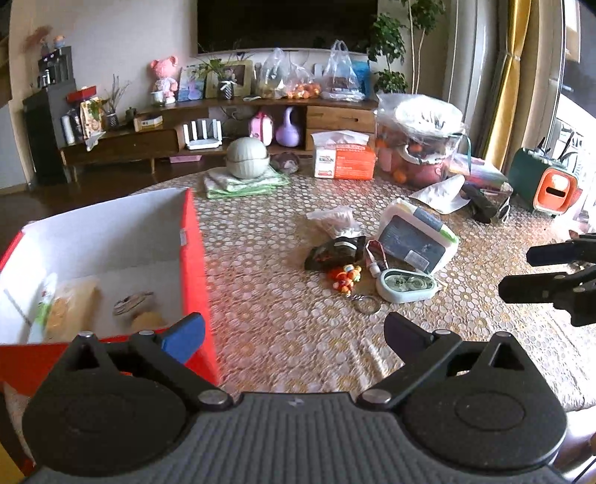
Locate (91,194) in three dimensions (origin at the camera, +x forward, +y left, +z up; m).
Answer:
(1.583, 1.456, 0.381)

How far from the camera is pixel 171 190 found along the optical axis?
0.306 m

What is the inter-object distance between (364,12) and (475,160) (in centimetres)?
138.4

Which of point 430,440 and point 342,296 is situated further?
point 342,296

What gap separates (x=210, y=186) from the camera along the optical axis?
0.528 metres

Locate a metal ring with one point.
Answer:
(367, 306)

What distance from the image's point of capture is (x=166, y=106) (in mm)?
1577

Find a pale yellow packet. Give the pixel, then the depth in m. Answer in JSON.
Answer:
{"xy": [71, 305], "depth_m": 0.253}

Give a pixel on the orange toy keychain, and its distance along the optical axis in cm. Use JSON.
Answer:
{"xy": [345, 277], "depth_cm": 33.3}

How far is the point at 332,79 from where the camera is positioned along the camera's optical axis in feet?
4.910

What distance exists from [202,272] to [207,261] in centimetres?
6.0

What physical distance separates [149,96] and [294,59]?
1.100 m

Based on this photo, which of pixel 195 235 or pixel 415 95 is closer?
pixel 195 235

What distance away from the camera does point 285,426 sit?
0.051m

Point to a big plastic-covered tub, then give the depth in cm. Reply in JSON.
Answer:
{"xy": [421, 142], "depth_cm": 52.3}

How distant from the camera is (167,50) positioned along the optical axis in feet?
4.802

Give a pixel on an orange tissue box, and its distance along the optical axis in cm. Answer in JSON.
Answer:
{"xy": [343, 158], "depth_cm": 55.1}

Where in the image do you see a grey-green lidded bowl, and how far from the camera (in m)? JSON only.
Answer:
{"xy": [248, 156], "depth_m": 0.513}

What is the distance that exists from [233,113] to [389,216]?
1715mm

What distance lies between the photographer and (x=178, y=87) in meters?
1.618

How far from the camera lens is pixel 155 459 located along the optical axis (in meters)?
0.037

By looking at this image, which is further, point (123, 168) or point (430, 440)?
point (123, 168)

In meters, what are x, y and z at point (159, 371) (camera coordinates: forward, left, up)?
(0.069, 0.040, -0.036)
